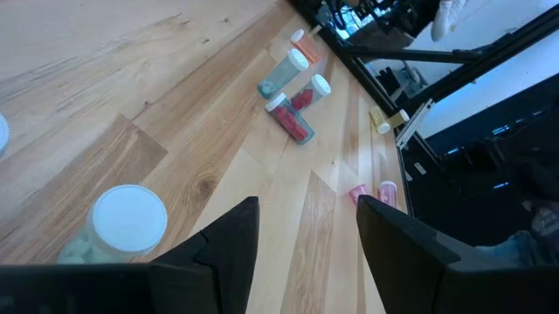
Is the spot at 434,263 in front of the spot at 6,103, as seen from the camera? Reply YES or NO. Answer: YES
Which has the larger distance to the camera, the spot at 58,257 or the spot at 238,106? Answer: spot at 238,106
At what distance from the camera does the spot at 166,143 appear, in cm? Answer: 20.7
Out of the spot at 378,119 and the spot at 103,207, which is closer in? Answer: spot at 103,207
